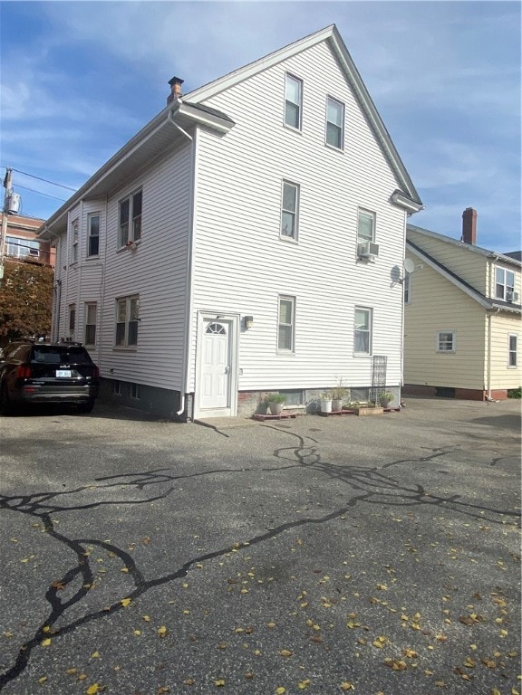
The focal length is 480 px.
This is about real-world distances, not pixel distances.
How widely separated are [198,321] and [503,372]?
15826mm

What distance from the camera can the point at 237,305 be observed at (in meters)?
11.6

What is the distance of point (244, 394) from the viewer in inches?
463

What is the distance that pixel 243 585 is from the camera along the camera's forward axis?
343 cm

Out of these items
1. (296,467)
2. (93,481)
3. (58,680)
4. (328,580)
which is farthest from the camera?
(296,467)

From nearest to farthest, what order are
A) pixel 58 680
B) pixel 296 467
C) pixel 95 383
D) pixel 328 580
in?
pixel 58 680 < pixel 328 580 < pixel 296 467 < pixel 95 383

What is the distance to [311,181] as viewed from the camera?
1338 centimetres

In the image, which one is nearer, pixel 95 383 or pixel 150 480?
pixel 150 480

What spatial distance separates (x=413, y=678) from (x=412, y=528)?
218 cm

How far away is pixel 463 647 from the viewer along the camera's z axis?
9.32 feet

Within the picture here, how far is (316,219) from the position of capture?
13.5 meters

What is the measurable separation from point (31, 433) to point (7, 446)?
1.16 metres

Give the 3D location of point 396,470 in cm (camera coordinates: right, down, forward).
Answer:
(199, 180, 704)

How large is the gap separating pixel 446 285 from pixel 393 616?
2034 cm

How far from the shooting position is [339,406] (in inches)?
526

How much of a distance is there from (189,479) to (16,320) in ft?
82.2

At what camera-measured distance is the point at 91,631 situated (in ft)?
9.26

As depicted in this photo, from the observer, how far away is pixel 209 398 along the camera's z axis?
11.1m

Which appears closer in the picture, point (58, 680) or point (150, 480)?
point (58, 680)

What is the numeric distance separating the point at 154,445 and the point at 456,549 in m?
5.23

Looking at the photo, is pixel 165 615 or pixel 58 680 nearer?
pixel 58 680

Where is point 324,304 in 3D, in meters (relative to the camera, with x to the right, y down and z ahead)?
(1.82, -1.23, 13.67)

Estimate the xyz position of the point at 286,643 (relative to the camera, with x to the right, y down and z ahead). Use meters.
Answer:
(0.15, 1.72, 2.78)
